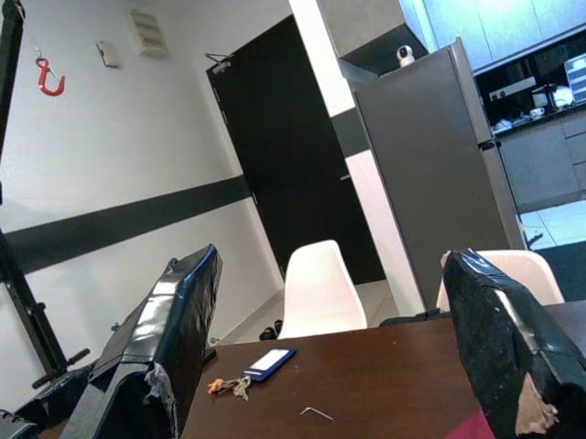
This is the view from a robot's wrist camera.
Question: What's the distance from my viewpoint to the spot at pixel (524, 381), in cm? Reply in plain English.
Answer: The camera sees the spot at pixel (524, 381) at a depth of 7.0 centimetres.

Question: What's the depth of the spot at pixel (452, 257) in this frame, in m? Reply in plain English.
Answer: The distance between the lens and the spot at pixel (452, 257) is 0.096 metres.

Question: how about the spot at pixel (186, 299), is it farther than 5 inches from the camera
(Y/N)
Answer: N

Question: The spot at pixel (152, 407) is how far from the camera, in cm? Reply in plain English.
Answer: The range from the camera to the spot at pixel (152, 407) is 6.6 centimetres.

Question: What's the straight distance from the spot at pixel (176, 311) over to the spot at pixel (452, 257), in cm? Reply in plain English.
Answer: The distance from the spot at pixel (176, 311) to the spot at pixel (452, 257) is 6.9 centimetres.

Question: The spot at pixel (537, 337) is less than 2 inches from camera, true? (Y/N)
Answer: N

